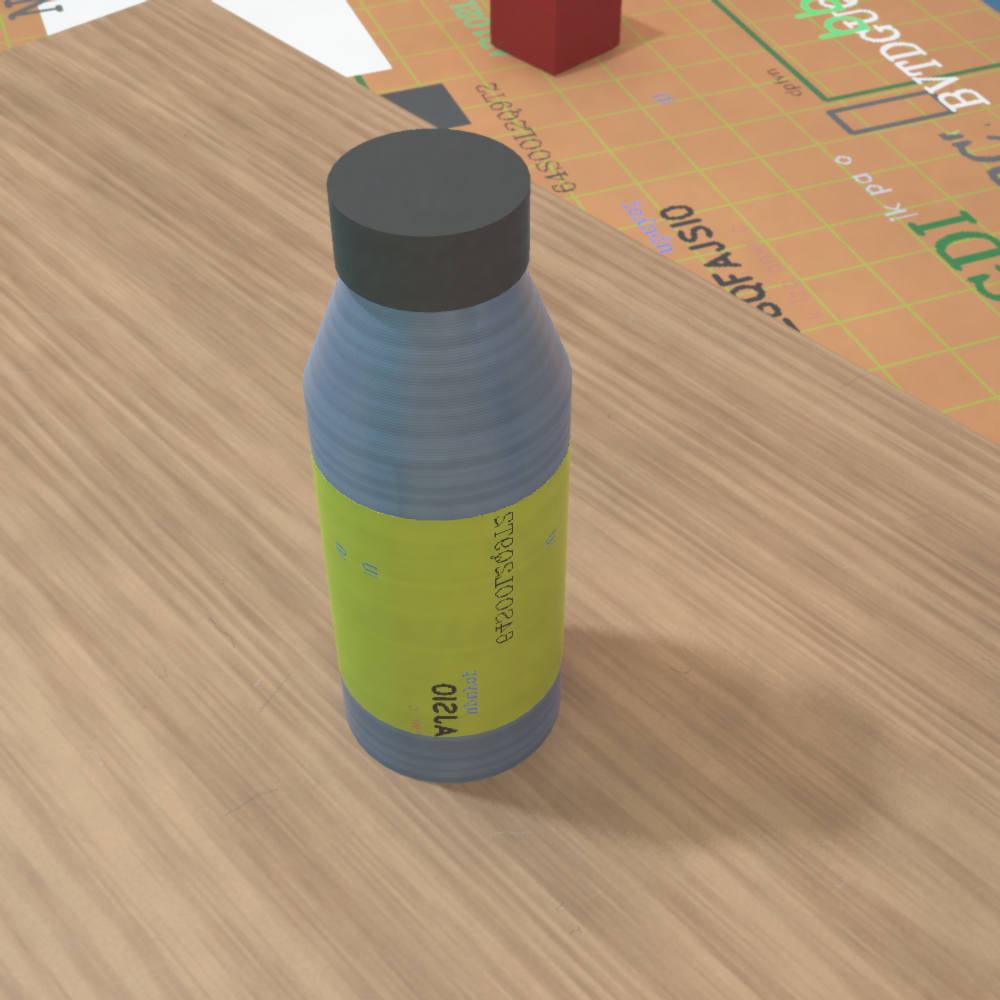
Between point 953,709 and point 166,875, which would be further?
point 953,709

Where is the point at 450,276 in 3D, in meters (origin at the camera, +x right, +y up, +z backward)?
(-0.007, 0.032, -0.206)

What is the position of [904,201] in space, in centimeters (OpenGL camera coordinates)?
(12.1, 8.9, -43.0)

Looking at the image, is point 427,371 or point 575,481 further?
point 575,481

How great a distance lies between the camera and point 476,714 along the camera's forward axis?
10.41 inches

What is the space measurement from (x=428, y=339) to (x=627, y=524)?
12.7 cm

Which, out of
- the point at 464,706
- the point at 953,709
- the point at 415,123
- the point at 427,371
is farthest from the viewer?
the point at 415,123

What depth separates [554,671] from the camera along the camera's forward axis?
10.84 inches

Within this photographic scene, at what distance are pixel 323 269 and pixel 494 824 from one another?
0.620 ft

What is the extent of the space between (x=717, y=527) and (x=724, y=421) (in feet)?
0.123

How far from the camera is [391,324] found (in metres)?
0.214

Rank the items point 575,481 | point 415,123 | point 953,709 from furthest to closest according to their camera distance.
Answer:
point 415,123 → point 575,481 → point 953,709

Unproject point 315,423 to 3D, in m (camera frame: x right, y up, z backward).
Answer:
(-0.029, 0.012, -0.230)

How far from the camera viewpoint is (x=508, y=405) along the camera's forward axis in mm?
221

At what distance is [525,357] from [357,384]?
0.086 feet

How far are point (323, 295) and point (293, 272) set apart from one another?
14 mm

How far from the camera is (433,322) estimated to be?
0.212 meters

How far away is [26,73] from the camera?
48.9 centimetres

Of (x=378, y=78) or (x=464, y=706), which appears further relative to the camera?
(x=378, y=78)

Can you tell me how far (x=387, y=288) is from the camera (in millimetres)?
208

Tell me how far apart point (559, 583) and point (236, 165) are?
238 millimetres

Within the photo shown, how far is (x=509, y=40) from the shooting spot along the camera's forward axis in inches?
19.43

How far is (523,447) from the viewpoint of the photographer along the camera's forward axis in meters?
0.225
